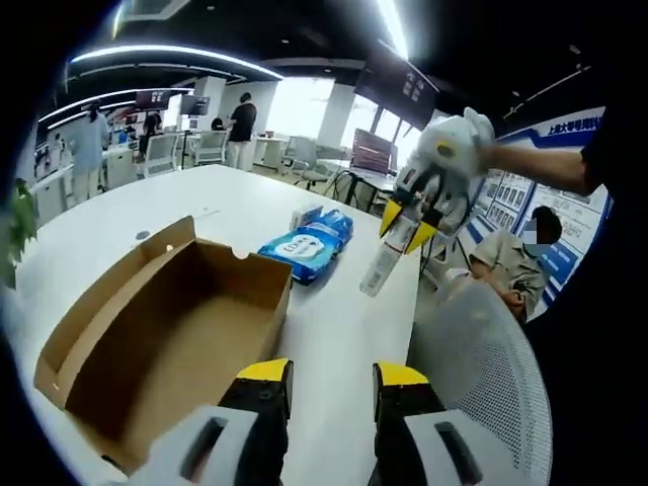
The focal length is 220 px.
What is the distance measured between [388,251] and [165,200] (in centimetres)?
68.1

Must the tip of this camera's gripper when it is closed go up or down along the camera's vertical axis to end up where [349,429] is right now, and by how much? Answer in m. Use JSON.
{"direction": "down", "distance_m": 0.137}

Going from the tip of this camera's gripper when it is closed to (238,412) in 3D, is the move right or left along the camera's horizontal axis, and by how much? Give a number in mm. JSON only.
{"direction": "left", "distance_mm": 29}

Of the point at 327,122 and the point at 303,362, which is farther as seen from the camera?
the point at 327,122

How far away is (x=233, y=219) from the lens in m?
0.512

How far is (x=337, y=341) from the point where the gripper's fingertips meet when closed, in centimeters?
18.1

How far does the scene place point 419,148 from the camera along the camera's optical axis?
0.218 metres

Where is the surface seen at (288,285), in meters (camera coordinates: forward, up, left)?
(0.249, -0.025, 0.054)

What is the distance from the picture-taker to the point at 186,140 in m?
2.392

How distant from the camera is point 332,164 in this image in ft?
6.708

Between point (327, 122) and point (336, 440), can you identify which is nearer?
point (336, 440)

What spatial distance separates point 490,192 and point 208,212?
3147mm

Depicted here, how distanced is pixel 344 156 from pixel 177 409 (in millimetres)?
4450

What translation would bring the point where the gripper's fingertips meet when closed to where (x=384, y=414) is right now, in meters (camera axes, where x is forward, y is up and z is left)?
(-0.063, -0.004, -0.021)

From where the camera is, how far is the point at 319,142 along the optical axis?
4.003m

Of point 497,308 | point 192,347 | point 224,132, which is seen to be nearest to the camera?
point 192,347

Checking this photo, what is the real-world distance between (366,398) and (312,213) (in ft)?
1.422

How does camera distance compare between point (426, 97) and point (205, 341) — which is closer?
point (205, 341)

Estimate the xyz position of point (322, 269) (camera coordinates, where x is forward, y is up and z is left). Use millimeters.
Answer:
(382, -11, 20)

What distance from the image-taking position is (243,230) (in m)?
0.478

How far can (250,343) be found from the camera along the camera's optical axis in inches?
9.76

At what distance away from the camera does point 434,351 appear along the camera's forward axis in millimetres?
295

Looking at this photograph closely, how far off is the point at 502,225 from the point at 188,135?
450.7 centimetres

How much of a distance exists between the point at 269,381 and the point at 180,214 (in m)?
0.580

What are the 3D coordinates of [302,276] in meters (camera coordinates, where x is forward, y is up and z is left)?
(0.354, -0.022, 0.052)

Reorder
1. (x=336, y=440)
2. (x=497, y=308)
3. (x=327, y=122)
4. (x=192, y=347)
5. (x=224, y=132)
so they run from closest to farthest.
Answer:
(x=336, y=440) → (x=192, y=347) → (x=497, y=308) → (x=224, y=132) → (x=327, y=122)

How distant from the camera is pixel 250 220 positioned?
531mm
